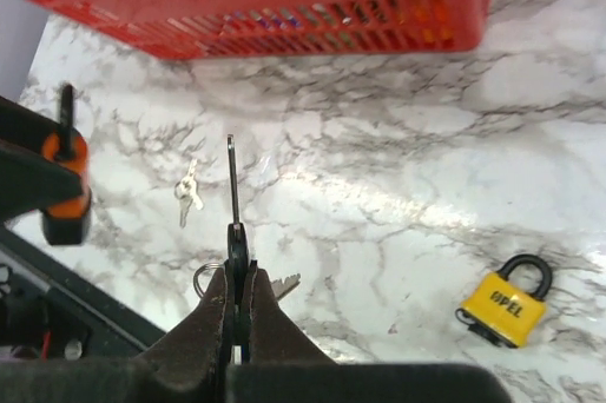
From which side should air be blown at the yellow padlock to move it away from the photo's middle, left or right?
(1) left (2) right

(1)

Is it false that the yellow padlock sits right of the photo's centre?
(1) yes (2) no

(2)

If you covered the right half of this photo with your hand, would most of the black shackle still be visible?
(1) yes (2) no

(2)

